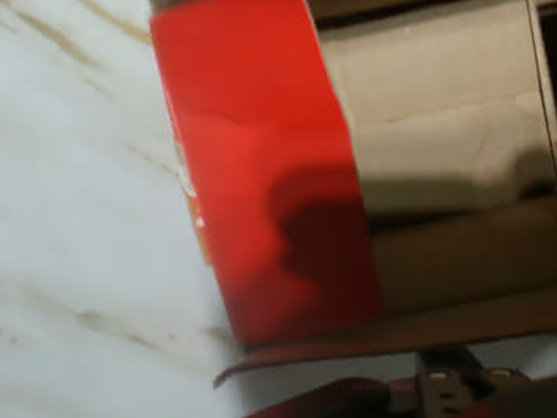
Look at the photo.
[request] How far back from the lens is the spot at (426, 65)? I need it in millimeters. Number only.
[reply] 367
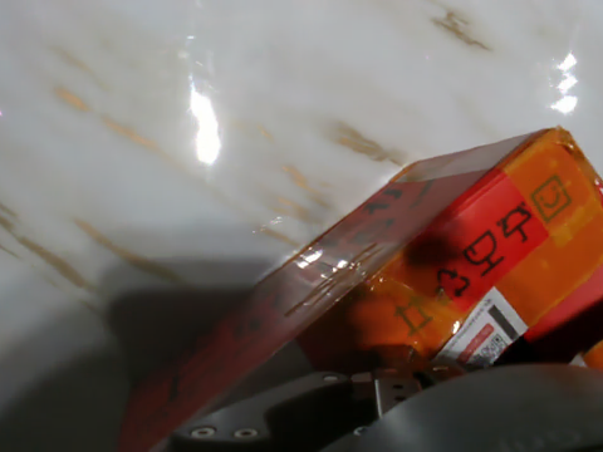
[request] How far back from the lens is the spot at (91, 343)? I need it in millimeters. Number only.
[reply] 324
